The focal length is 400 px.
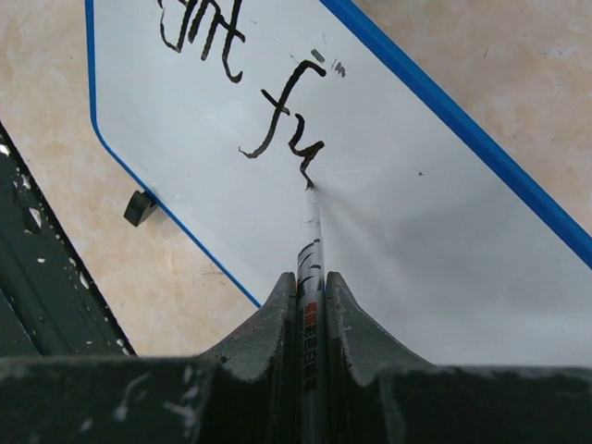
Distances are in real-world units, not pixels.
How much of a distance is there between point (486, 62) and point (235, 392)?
1.079 ft

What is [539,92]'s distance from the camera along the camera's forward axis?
11.46 inches

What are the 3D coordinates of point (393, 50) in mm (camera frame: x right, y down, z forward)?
(32, -56, 128)

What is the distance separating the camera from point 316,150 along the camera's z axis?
0.566 ft

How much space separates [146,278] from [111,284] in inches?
1.19

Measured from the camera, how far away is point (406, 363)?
6.8 centimetres

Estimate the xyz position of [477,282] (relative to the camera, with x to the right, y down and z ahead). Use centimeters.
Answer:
(7.3, 2.4, 15.5)

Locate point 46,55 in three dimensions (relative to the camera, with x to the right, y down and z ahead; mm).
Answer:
(-201, -134, 338)

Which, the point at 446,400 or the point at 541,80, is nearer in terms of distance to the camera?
the point at 446,400

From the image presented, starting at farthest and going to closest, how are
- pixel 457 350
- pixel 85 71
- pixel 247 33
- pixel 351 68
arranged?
pixel 85 71
pixel 457 350
pixel 247 33
pixel 351 68

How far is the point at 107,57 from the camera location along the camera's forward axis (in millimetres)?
234

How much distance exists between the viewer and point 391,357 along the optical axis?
72mm

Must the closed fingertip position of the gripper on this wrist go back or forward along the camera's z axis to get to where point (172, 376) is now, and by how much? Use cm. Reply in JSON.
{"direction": "back", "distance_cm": 11.4}

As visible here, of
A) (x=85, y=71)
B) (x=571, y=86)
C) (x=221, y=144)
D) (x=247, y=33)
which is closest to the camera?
(x=247, y=33)

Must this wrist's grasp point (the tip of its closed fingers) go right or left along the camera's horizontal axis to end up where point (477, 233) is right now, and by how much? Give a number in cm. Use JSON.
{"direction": "right", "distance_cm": 6.0}

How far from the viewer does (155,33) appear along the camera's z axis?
0.20 m

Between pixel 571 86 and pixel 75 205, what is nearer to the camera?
pixel 571 86

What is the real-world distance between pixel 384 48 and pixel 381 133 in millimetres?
30

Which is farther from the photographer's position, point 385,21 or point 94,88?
point 385,21

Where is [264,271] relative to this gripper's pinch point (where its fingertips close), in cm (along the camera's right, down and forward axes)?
(-2.8, 1.1, 11.3)

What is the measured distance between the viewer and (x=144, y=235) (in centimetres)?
33.2

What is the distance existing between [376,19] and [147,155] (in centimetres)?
19.8

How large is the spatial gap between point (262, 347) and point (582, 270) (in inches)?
4.39

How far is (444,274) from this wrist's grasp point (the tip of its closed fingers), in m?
0.06

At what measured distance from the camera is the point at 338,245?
199mm

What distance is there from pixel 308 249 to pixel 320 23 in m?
0.08

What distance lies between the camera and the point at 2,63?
34.3 cm
